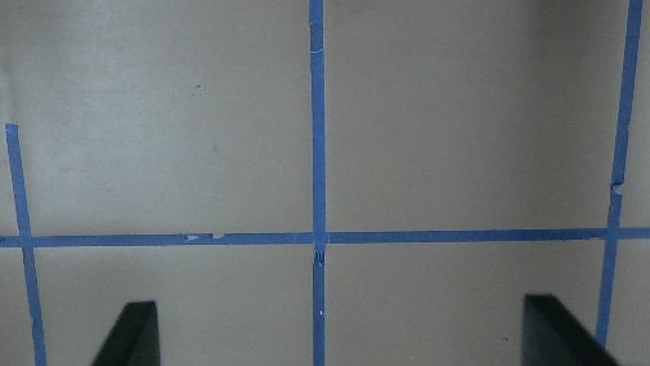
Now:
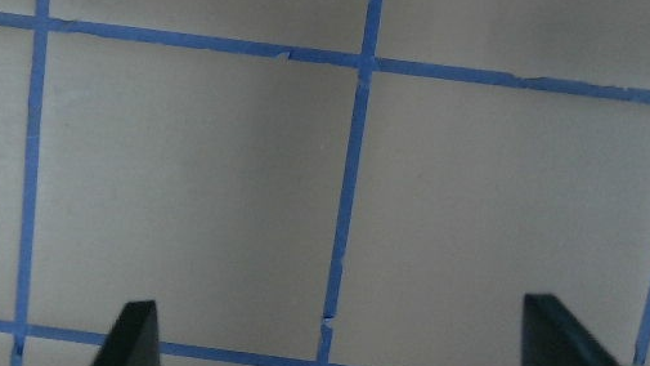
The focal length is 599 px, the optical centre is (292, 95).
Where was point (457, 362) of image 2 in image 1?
out of view
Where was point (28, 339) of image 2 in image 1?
[329, 246]
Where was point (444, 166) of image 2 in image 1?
out of view
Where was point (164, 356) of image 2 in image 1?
[458, 244]
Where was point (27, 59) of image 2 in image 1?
out of view
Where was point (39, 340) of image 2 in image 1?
[339, 246]
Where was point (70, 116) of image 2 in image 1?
[351, 26]
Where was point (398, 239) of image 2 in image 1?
out of view
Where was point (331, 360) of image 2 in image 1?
[622, 224]
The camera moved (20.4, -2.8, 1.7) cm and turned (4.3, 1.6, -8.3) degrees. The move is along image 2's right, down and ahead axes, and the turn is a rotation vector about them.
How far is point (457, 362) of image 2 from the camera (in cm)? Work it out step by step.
Match in image 1: out of view, so can't triangulate
Depth by eye ≈ 46.2 cm
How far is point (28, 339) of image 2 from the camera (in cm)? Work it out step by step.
Match in image 1: (329, 246)
Lens distortion: small
With the camera's turn undone = (329, 246) rotated by (-4.3, -1.6, 8.3) degrees = (287, 297)
Shift in x = 287 − 28 = 259 px
Pixels from centre = 287 − 292 = -5 px
Depth = (focal length × move right − pixels from centre × move ahead) / shift = (599 × 20.4 − (-5) × 1.7) / 259 = (12219.6 − (-8.5)) / 259 = 12228.1 / 259 = 47.2 cm
